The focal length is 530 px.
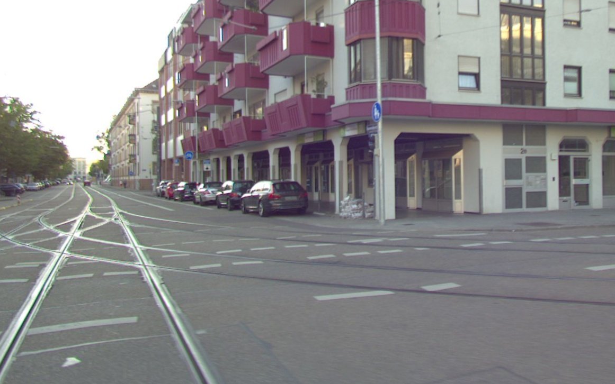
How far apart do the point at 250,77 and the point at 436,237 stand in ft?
59.1

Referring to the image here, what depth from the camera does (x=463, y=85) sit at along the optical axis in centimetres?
1906

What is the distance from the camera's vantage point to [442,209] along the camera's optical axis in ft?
67.1

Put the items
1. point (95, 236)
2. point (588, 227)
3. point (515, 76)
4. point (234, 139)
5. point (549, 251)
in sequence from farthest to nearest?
point (234, 139), point (515, 76), point (95, 236), point (588, 227), point (549, 251)

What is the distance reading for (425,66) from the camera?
18.1m

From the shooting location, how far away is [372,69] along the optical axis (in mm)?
17439

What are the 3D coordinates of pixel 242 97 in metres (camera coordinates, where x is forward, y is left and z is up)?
(31.89, 3.74, 5.51)

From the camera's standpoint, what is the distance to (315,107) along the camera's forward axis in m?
20.6

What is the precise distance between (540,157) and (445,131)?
435cm

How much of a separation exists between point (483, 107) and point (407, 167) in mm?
5739

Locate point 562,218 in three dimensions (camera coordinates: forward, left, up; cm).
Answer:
(1649, -837, -87)

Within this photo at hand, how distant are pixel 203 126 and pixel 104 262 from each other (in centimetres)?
3232

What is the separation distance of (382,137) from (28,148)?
6493 cm

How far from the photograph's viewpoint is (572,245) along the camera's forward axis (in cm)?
1048

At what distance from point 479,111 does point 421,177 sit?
5.06 meters

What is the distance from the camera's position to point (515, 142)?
19.2 m

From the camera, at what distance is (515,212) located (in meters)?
19.2

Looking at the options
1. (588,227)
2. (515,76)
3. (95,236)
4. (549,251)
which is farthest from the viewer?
(515,76)

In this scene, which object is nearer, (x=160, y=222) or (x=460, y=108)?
(x=460, y=108)

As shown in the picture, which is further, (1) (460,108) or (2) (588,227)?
(1) (460,108)

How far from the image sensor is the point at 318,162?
3253cm

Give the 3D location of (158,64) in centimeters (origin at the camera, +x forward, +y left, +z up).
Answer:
(6756, 1819, 1546)

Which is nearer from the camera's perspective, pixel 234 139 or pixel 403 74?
pixel 403 74
